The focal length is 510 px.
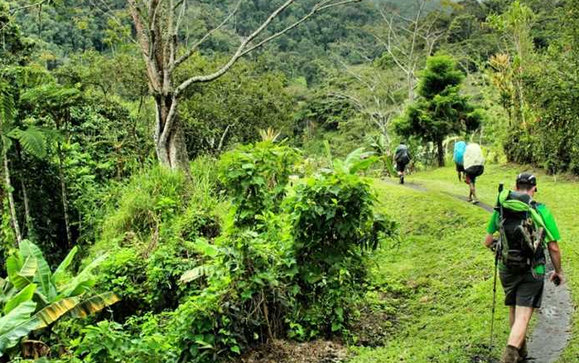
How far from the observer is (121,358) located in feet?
14.8

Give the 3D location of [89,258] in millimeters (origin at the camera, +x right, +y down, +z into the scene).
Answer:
(-4487, 1715, 11193)

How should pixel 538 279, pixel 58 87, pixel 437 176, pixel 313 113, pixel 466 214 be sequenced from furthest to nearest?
pixel 313 113 > pixel 437 176 > pixel 58 87 > pixel 466 214 > pixel 538 279

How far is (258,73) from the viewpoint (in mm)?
29187

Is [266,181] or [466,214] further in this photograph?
[466,214]

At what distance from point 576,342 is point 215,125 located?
1955 centimetres

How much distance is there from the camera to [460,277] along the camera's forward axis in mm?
8189

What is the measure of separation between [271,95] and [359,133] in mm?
14031

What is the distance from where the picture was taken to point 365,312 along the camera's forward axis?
24.5 feet

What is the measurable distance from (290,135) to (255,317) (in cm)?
2469

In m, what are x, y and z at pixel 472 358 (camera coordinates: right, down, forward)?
(1.87, 1.81, 5.30)

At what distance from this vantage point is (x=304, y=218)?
20.6 ft

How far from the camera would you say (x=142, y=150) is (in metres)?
18.2

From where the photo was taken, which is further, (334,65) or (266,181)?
(334,65)

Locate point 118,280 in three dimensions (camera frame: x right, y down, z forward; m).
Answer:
(-2.79, 1.61, 8.15)

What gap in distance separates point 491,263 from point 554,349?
3151mm

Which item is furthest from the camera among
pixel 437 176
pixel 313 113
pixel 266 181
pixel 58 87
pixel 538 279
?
pixel 313 113

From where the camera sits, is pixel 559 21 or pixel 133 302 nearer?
pixel 133 302

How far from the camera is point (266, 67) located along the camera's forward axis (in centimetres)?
3270

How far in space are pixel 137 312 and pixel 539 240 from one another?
20.6ft

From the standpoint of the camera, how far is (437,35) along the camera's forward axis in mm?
37479

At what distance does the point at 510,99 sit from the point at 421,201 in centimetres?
834

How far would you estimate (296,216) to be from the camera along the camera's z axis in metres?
6.32
